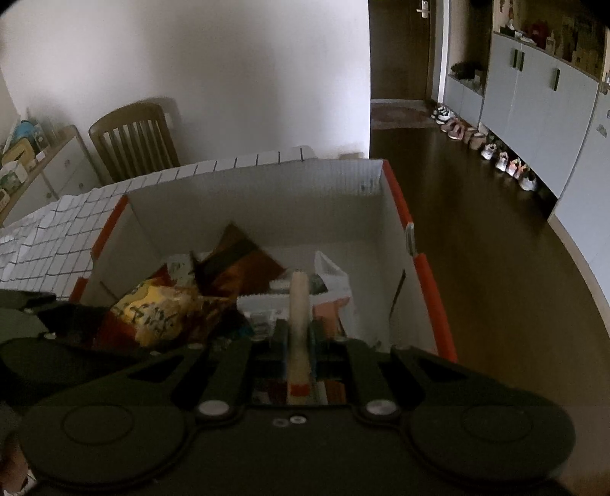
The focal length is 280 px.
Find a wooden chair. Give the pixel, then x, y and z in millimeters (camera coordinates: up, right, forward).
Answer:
[134, 141], at (513, -715, 999)

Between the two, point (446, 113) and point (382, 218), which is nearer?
point (382, 218)

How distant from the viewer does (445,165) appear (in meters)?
1.698

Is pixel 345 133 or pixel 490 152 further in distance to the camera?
pixel 490 152

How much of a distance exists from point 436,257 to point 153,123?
1.355 m

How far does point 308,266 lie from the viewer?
31.4 cm

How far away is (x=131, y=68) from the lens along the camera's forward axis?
77.2 cm

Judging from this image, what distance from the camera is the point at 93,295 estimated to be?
209 mm

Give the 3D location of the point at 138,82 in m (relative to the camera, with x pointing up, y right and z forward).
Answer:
(0.703, -0.639, 0.828)

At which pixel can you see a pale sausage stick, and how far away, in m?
(299, 305), 0.137 m

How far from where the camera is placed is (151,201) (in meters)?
0.279

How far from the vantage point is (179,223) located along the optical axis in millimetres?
306

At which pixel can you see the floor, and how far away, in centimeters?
(477, 229), 130.8 centimeters

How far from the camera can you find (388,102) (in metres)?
2.391

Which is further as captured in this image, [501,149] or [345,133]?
[501,149]

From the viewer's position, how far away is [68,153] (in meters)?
0.864

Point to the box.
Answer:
[259,198]

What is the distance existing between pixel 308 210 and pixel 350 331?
152mm

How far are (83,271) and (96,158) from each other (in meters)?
1.057

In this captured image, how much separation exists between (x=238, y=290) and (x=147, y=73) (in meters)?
1.086

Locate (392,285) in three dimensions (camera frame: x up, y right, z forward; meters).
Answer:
(-0.023, 0.084, 0.247)
